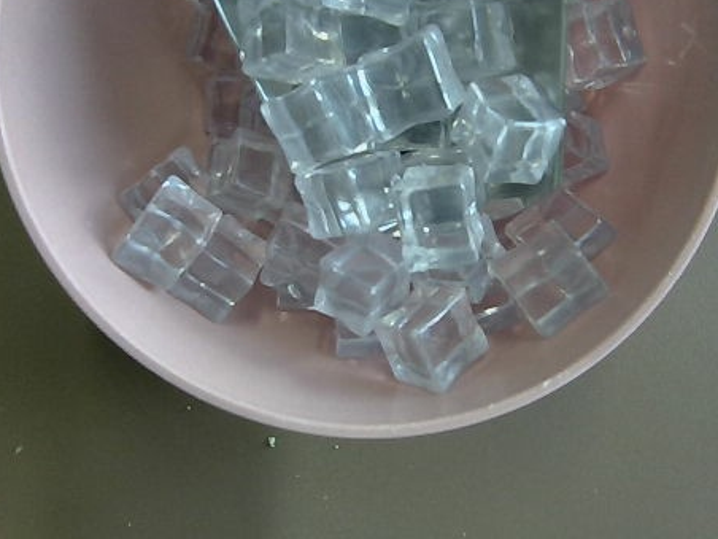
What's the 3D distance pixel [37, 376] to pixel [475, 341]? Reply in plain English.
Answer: Roughly 179 mm in a straight line.
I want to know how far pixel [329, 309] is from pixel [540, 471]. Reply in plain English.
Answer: Best guess: 131 mm.
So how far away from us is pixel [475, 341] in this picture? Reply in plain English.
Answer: The depth is 221 mm.
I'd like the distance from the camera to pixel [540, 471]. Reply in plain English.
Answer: About 299 mm.
